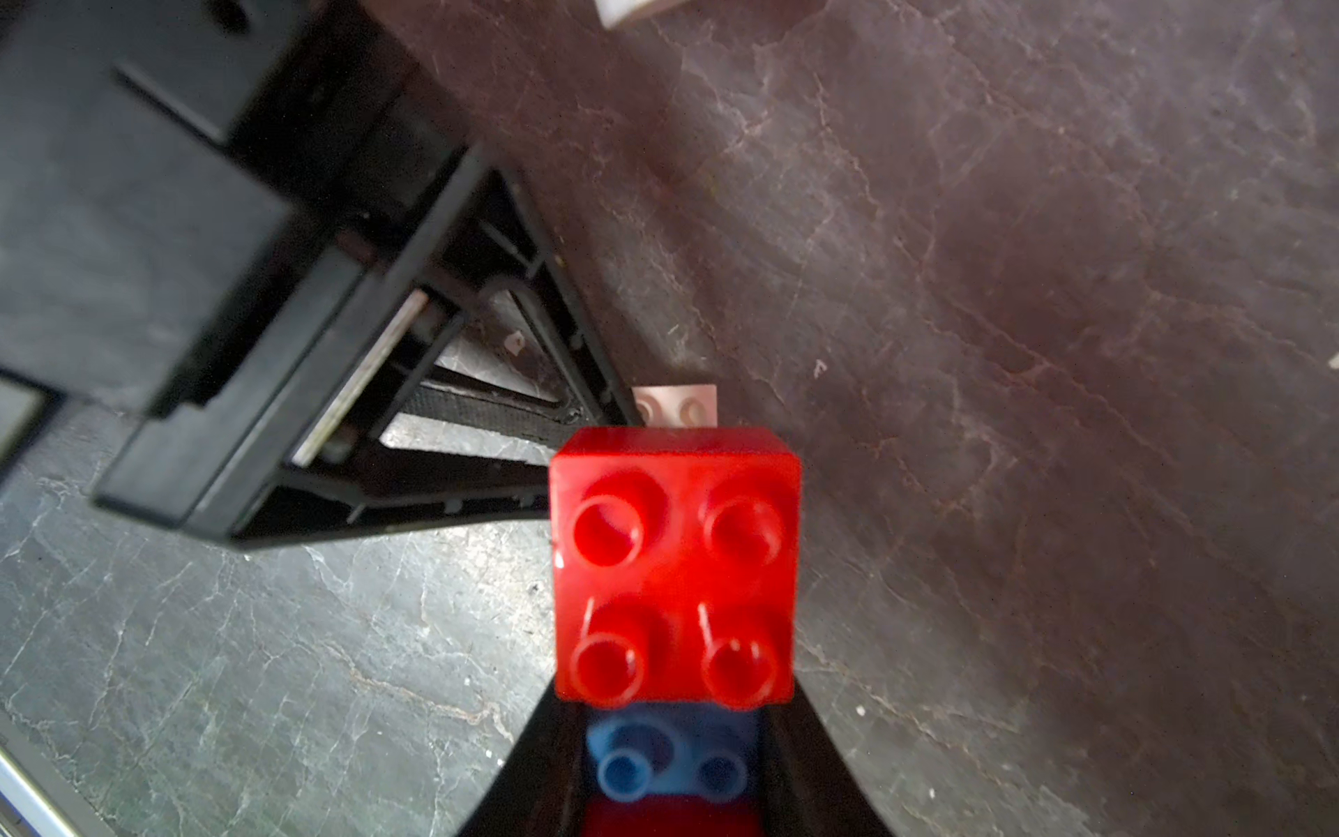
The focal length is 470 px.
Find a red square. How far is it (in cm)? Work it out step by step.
Position in the image: (676, 507)
Opposite edges: (554, 568), (796, 568)
Apparent size = 796 - 554 = 242 px
Physical size ≈ 3.1 cm
Distance from the camera = focal length · physical size / apparent size = 470 · 3.1 / 242 = 6.0 cm
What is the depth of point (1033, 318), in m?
0.162
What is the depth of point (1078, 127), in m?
0.160
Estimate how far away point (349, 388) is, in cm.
6.4
